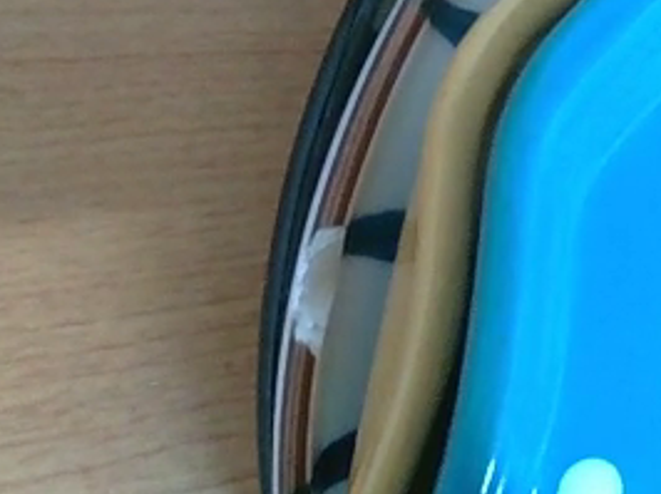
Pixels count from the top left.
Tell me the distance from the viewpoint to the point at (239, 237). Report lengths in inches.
Its depth is about 5.5 in.
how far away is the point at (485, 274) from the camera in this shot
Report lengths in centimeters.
Roughly 8.1 cm.
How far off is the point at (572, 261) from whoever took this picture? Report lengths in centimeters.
It's 9.1 cm away.
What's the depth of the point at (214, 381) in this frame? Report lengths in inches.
Roughly 5.6 in from the viewpoint.
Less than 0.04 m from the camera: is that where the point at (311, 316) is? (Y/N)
N.
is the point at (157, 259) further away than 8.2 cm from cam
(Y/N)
Y.
